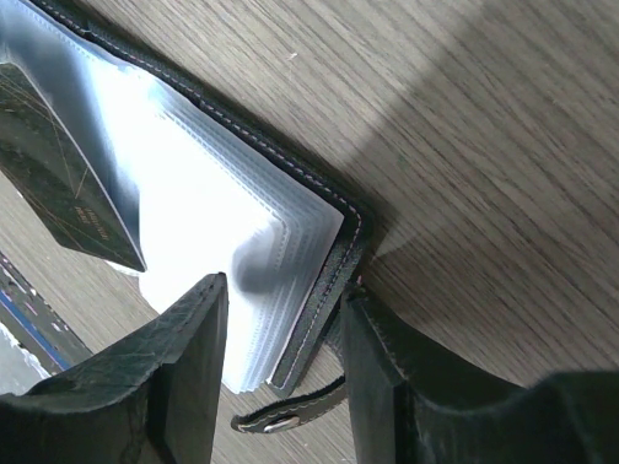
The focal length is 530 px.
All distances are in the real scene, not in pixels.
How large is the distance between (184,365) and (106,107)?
95 mm

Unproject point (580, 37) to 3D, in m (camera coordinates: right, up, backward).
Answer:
(0.043, 0.031, -0.085)

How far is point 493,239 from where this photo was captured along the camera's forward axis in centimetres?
11.5

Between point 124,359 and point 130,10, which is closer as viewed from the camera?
point 124,359

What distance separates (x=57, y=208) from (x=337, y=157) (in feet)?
0.361

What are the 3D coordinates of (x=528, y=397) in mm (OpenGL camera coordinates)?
(17, -12, -41)

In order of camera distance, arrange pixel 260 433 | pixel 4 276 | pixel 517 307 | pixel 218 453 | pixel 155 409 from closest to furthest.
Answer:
pixel 155 409, pixel 517 307, pixel 260 433, pixel 218 453, pixel 4 276

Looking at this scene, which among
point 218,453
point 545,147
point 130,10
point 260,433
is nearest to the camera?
point 545,147

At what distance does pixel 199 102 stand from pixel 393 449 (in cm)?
9.9

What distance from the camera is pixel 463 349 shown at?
0.451 ft

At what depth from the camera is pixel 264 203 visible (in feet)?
0.434

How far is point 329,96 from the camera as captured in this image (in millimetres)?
119

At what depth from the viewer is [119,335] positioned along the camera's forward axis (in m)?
0.280

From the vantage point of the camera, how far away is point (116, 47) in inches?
5.78

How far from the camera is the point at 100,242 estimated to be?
19.1 cm

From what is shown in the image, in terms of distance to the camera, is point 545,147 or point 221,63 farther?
point 221,63

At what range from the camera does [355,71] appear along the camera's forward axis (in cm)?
11.2

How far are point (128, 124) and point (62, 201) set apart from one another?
0.048 metres

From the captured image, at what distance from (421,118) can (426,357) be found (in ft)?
0.159

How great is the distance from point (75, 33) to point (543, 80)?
0.422ft

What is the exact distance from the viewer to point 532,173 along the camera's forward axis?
102 mm

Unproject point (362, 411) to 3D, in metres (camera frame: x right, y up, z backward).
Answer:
(0.010, -0.035, -0.103)
